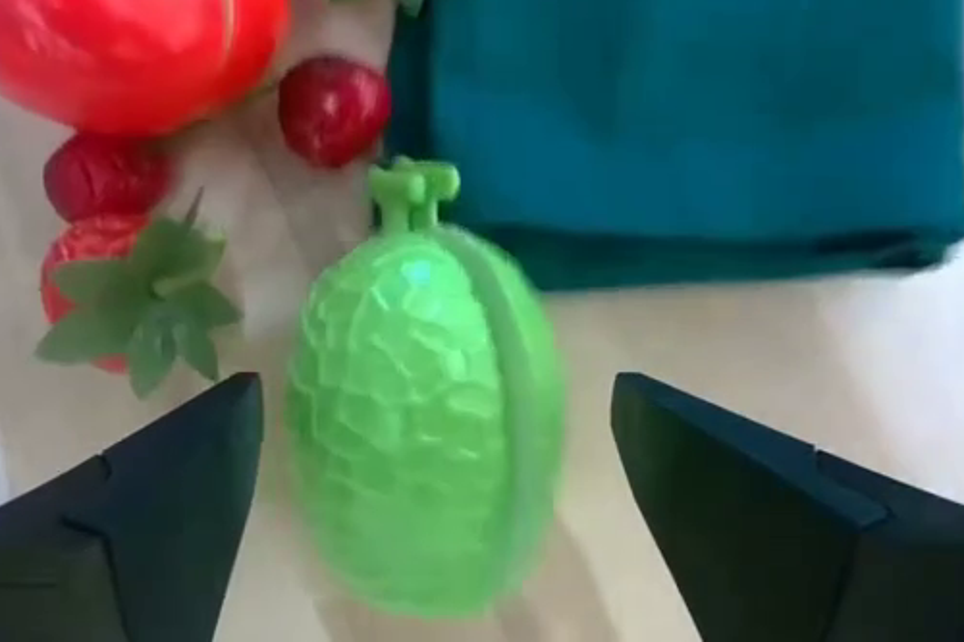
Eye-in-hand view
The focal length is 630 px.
### Scanning the photo from its right edge to its left, does the centre come after or before the teal cloth @ <689, 103>?
After.

### Is the teal cloth @ <689, 103> closer to the image's right edge than to its left edge?
Yes.

### Pushing the small red strawberry @ <332, 89> leftward: does that bring it nearer the image centre?
No.

### Which of the image's two halves, right or left, should you print if you want the small red strawberry @ <332, 89> out of the print?
Right.

